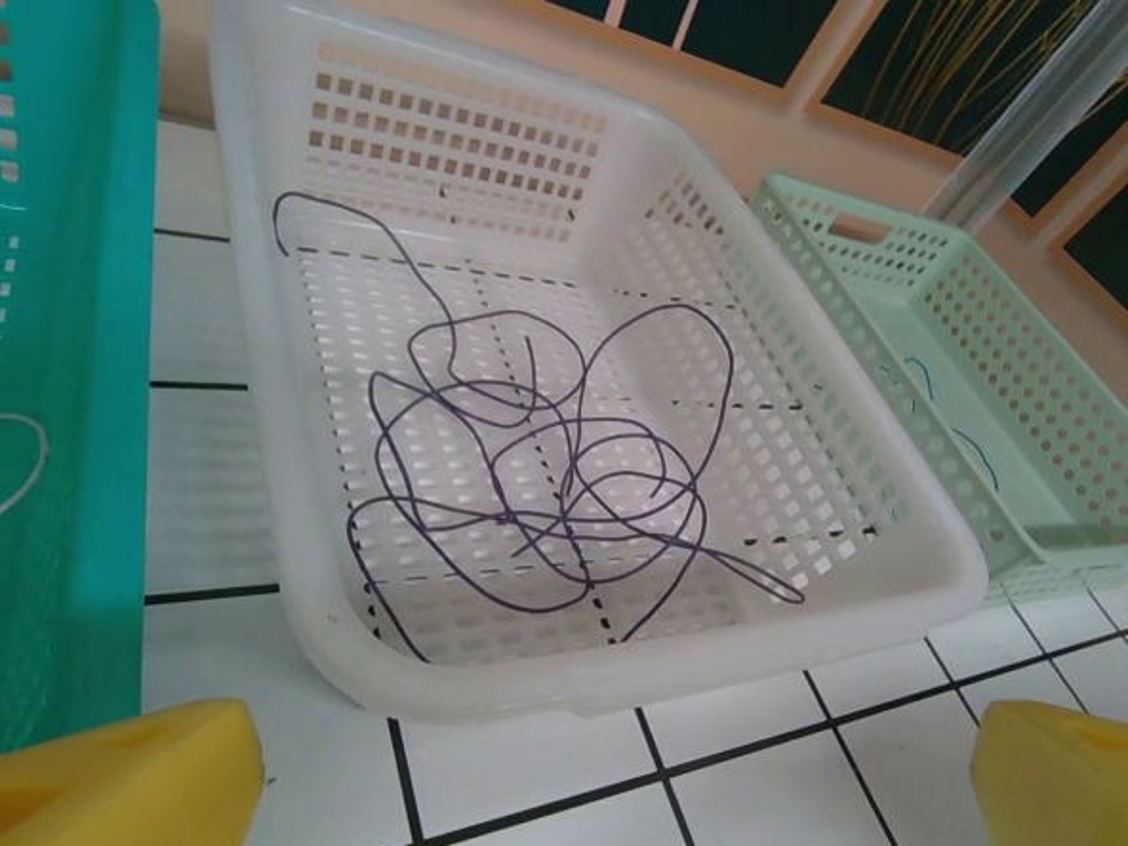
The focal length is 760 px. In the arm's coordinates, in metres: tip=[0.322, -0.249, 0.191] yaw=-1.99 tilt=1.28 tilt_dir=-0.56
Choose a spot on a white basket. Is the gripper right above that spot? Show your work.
White basket: at (479, 136)
Spot straight below the gripper: below the image
Error right in the image ≈ -0.033 m
Error up in the image ≈ 0.386 m
Image right, in the arm's axes = (cos(yaw), sin(yaw)) = (cos(-1.99), sin(-1.99)) = (-0.407, -0.913)
Image up, in the arm's axes = (-sin(yaw), cos(yaw)) = (0.913, -0.407)
Move = error right × image right + error up × image up = -0.033 × (-0.407, -0.913) + 0.386 × (0.913, -0.407) = (0.366, -0.127) m
Target = tip + move = (0.322, -0.249) + (0.366, -0.127) = (0.688, -0.376) m
Distance to move = √(0.366² + (-0.127)²) = 0.387 m
Lined up (within 0.02 m)? 0.387 ≥ 0.02, so no
